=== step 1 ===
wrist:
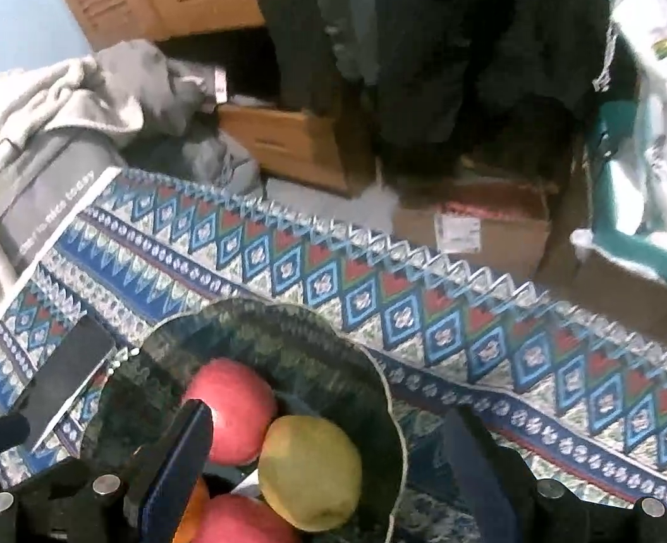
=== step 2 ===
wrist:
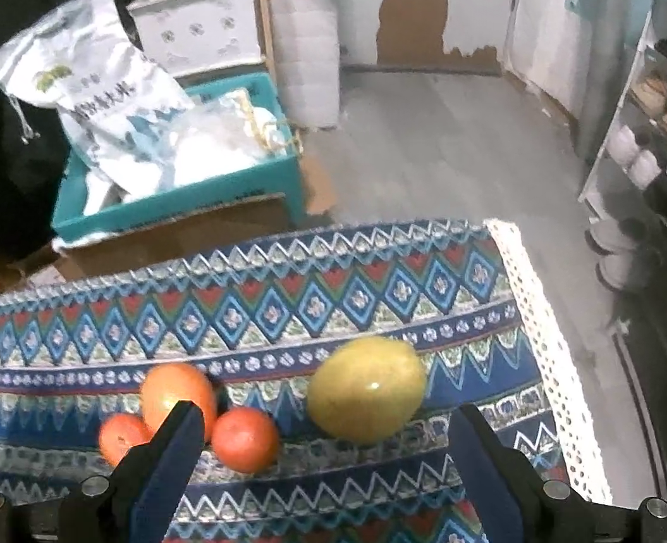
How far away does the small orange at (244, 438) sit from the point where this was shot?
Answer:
approx. 0.231 meters
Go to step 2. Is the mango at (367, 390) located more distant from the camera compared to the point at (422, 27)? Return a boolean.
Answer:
false
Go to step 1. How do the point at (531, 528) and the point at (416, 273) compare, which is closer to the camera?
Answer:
the point at (531, 528)
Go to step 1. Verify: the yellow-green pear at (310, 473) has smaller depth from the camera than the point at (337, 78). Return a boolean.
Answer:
true
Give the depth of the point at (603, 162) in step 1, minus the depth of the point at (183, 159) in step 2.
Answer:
-0.127 meters
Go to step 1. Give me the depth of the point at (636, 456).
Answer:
approx. 0.191 meters
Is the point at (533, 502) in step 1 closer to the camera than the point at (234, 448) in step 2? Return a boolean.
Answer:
true
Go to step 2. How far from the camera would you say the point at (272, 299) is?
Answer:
approx. 0.329 meters
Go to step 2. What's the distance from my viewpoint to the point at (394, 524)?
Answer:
approx. 0.224 meters
